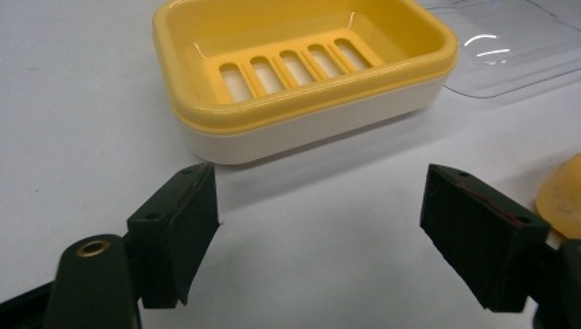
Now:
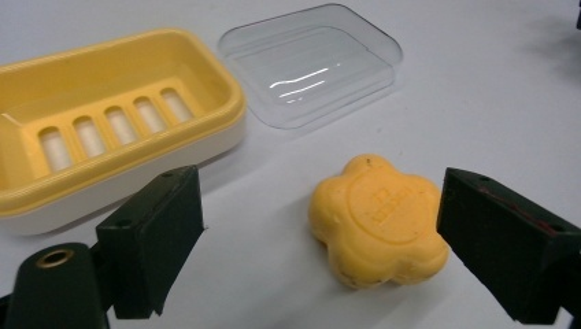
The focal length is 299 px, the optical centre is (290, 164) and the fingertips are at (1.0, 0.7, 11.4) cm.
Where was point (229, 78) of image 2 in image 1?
[438, 24]
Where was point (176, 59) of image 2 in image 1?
[351, 9]
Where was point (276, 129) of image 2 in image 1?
[463, 96]
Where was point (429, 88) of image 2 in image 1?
out of view
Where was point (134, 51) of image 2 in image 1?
out of view
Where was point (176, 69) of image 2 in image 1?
[350, 20]
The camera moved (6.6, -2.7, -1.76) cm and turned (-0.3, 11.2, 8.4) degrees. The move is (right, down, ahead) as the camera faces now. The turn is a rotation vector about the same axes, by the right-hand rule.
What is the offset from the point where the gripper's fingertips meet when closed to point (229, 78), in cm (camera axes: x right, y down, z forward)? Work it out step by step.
Match in image 1: (438, 24)
Lens distortion: small
Corrected for the turn = (438, 24) rotated by (0.3, -11.2, -8.4) degrees = (351, 17)
Shift in x = 351 - 229 = 122 px
Pixels from centre = 351 - 290 = 61 px
Depth = (focal length × move right - pixels from centre × move ahead) / shift = (299 × 6.6 - 61 × (-1.76)) / 122 = (1973.4 - (-107.36)) / 122 = 2080.76 / 122 = 17.1 cm
Right of the camera = (x - centre x) × depth / focal length = (229 - 290) × 17.1 / 299 = -3.5 cm
Down from the camera = (y - centre y) × depth / focal length = (78 - 164) × 17.1 / 299 = -4.9 cm
Offset = (right, down, depth) - fingertips = (-3.5, -4.9, 17.1) - (1.0, 0.7, 11.4) = (-4.5, -5.6, 5.7) cm
Between the fingers? no
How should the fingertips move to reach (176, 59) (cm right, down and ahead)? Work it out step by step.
Match in image 1: (351, 9)
Lens distortion: small
Corrected for the turn = (351, 9) rotated by (0.3, -11.2, -8.4) degrees = (269, 6)
Shift in x = 269 - 176 = 93 px
Pixels from centre = 269 - 290 = -21 px
Depth = (focal length × move right - pixels from centre × move ahead) / shift = (299 × 6.6 - (-21) × (-1.76)) / 93 = (1973.4 - 36.96) / 93 = 1936.44 / 93 = 20.8 cm
Right of the camera = (x - centre x) × depth / focal length = (176 - 290) × 20.8 / 299 = -7.9 cm
Down from the camera = (y - centre y) × depth / focal length = (59 - 164) × 20.8 / 299 = -7.3 cm
Offset = (right, down, depth) - fingertips = (-7.9, -7.3, 20.8) - (1.0, 0.7, 11.4) = (-8.9, -8.0, 9.4) cm
Between the fingers? no
